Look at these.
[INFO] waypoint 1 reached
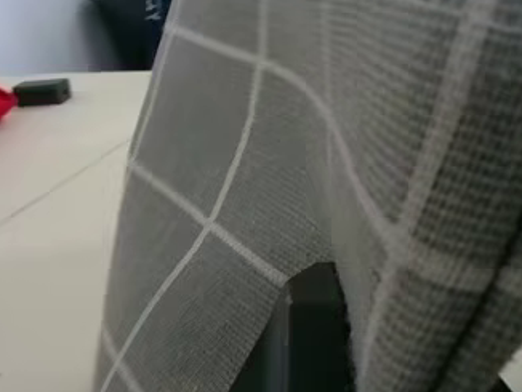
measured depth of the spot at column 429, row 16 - 6.1 cm.
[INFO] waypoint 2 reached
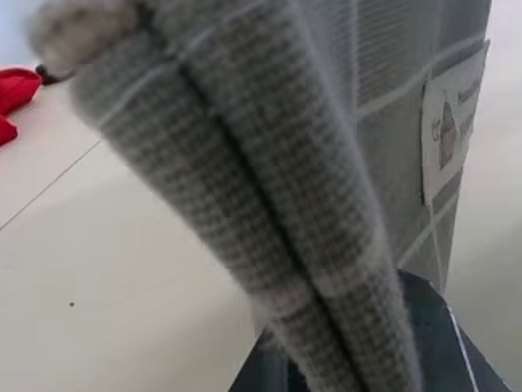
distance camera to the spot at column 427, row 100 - 11.9 cm.
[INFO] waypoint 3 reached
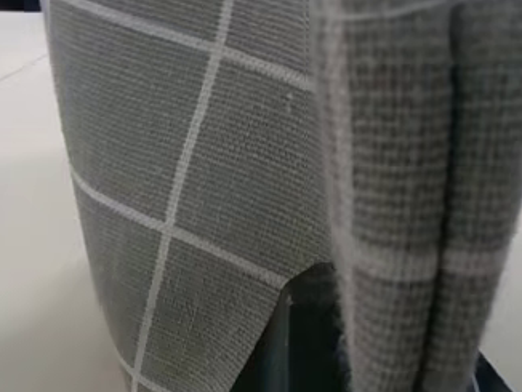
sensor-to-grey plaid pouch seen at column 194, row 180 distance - 10.6 cm.
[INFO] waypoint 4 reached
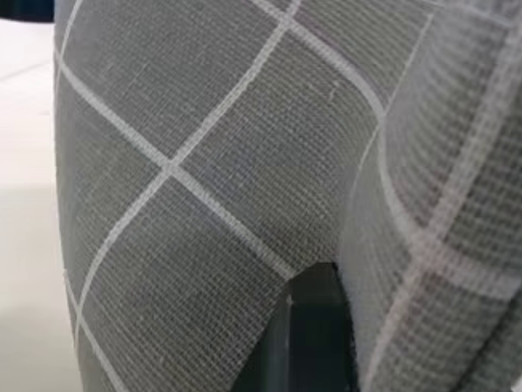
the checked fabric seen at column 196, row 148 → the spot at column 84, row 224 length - 2.8 cm.
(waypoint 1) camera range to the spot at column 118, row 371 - 13.0 cm.
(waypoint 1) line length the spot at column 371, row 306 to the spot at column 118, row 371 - 8.5 cm.
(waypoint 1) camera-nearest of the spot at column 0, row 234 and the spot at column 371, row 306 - The spot at column 371, row 306.
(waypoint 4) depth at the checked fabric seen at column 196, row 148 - 10.4 cm.
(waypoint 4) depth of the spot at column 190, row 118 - 10.6 cm.
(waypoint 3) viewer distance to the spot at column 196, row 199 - 10.6 cm.
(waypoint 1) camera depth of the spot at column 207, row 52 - 14.6 cm.
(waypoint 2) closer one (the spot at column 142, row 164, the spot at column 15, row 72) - The spot at column 142, row 164.
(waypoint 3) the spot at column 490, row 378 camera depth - 6.4 cm.
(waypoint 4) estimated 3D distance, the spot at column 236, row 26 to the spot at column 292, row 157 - 2.5 cm.
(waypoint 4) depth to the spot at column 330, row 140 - 9.2 cm.
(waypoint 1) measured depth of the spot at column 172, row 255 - 13.1 cm.
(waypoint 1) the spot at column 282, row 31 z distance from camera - 11.7 cm.
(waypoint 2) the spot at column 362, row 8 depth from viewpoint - 8.7 cm.
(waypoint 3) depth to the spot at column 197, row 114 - 10.4 cm.
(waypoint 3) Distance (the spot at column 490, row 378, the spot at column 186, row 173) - 6.0 cm.
